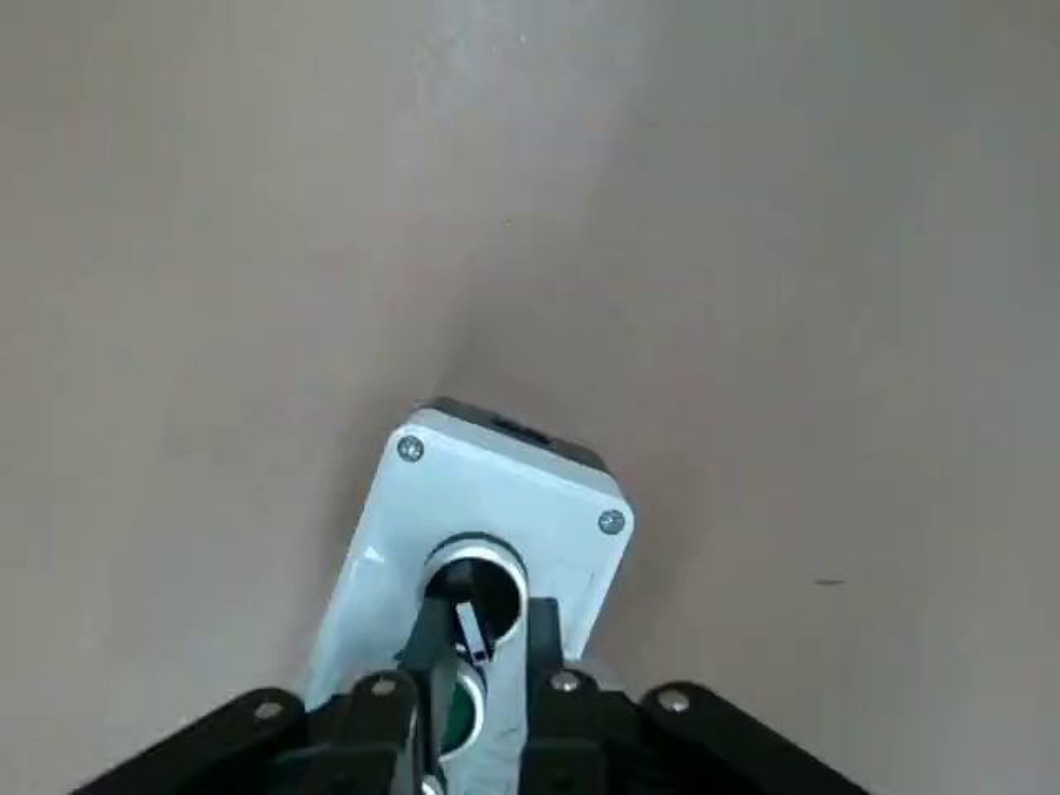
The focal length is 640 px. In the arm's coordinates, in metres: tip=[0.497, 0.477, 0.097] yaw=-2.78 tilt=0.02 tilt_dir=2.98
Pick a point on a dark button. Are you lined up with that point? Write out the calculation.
Dark button: pixel (474, 562)
Going straight down, the gripper lands at: (498, 612)
Offset right in the image ≈ -0.006 m
Offset up in the image ≈ 0.012 m
Image right, in the arm's axes = (cos(yaw), sin(yaw)) = (cos(-2.78), sin(-2.78)) = (-0.935, -0.354)
Image up, in the arm's axes = (-sin(yaw), cos(yaw)) = (0.354, -0.935)
Move = offset right · image right + offset up · image up = -0.006 · (-0.935, -0.354) + 0.012 · (0.354, -0.935) = (0.010, -0.009) m
Target = tip + move = (0.497, 0.477) + (0.010, -0.009) = (0.507, 0.468) m
Length of the move = √(0.010² + (-0.009)²) = 0.013 m
Lined up (within 0.02 m)? 0.013 < 0.02, so yes
